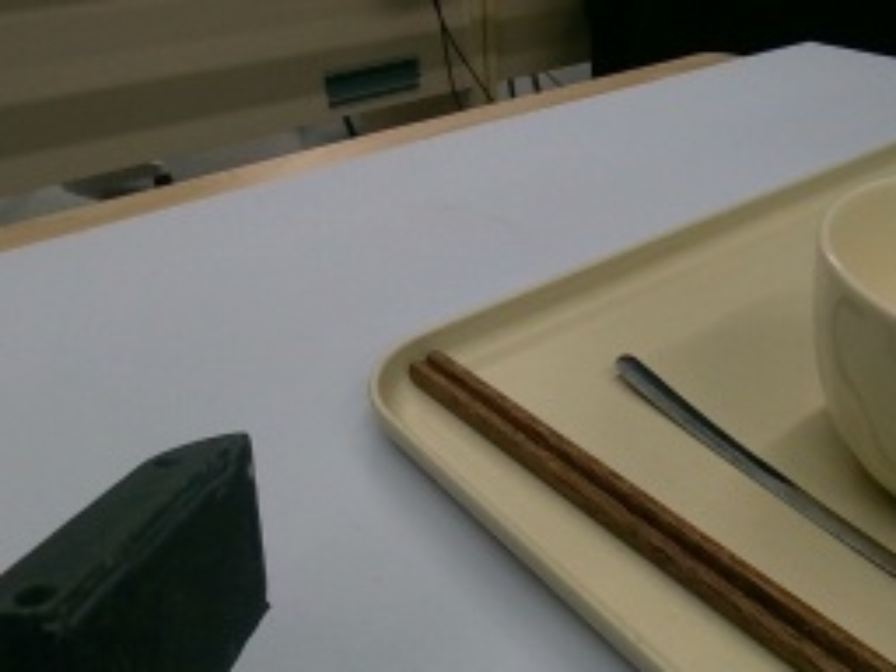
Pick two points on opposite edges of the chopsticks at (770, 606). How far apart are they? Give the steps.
Physical size ≈ 1.2 cm
Endpoints: (752, 634), (783, 588)
Size in the image = √((783 - 752)² + (634 - 588)²) = 55 px
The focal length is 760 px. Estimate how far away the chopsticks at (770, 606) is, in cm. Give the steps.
Depth = focal length × physical size / size in the image = 760 × 1.2 / 55 = 16.6 cm
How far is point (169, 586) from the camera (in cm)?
6.9
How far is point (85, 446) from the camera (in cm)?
23.3
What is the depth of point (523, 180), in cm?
40.3
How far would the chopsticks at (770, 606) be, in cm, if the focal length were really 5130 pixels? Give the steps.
Depth = focal length × physical size / size in the image = 5130 × 1.2 / 55 = 111.9 cm
